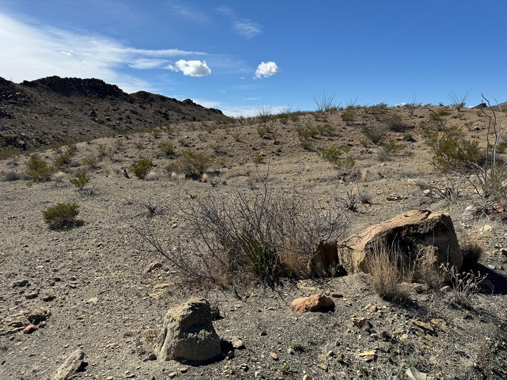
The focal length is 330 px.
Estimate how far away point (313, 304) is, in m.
2.973
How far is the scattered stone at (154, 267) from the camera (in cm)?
474.6
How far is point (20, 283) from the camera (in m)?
4.477
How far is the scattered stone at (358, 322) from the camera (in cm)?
268.6
